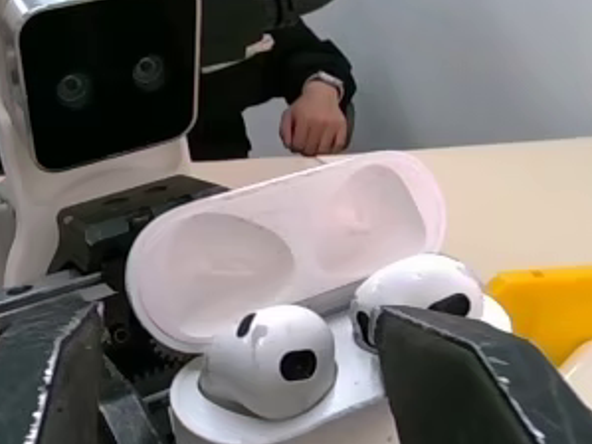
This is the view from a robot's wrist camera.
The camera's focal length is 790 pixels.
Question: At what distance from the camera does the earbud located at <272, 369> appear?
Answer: It's 10.8 cm away.

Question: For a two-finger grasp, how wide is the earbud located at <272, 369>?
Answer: About 1.8 cm, judging by the image.

